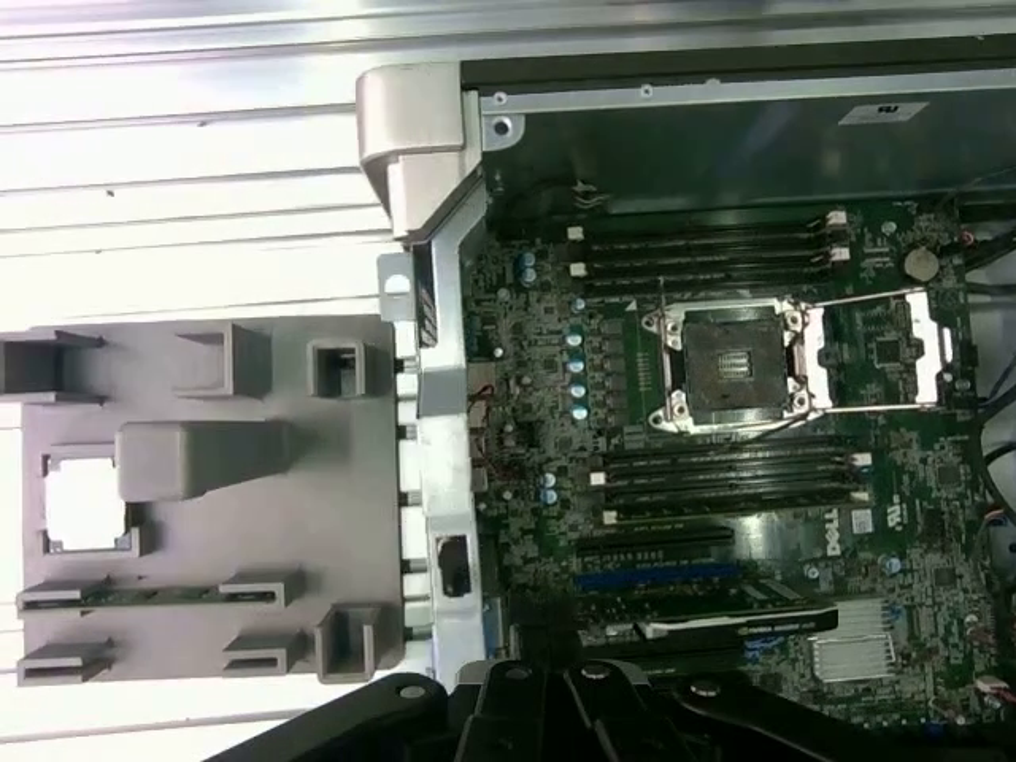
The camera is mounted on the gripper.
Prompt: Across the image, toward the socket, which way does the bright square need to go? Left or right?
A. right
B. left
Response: A

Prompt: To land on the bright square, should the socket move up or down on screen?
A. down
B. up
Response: A

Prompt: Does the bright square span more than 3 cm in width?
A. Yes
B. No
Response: A

